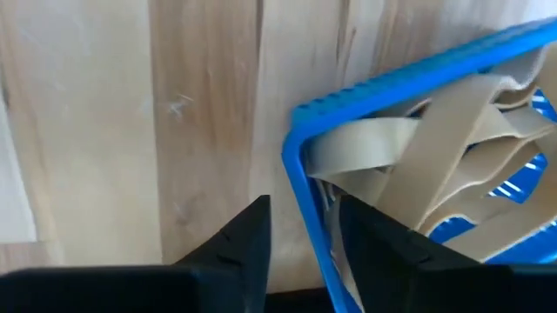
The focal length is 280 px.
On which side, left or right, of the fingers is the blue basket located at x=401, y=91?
right
